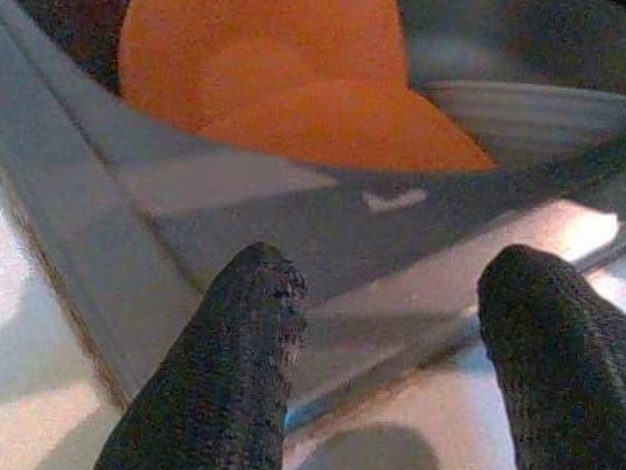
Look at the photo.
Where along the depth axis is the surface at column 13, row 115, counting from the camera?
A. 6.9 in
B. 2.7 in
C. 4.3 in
A
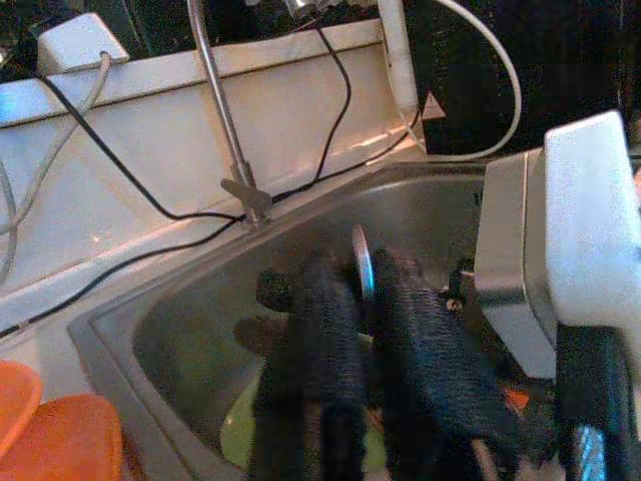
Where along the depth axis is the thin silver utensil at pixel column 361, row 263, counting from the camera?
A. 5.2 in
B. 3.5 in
B
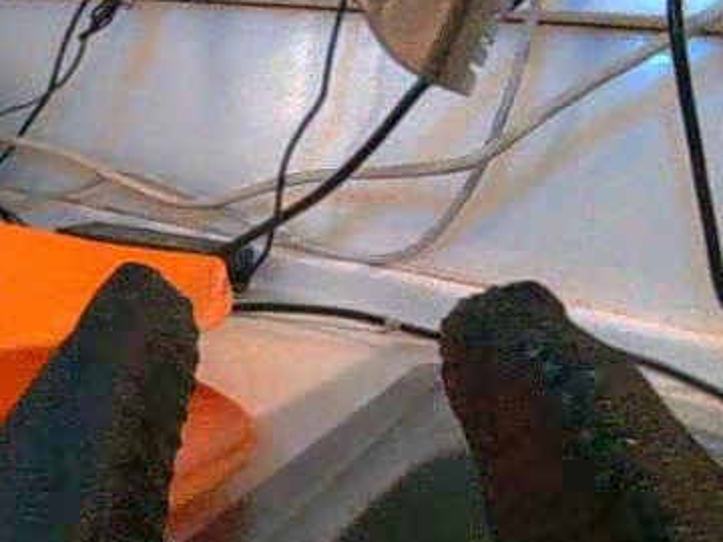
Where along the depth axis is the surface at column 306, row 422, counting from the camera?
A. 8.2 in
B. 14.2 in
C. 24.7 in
B
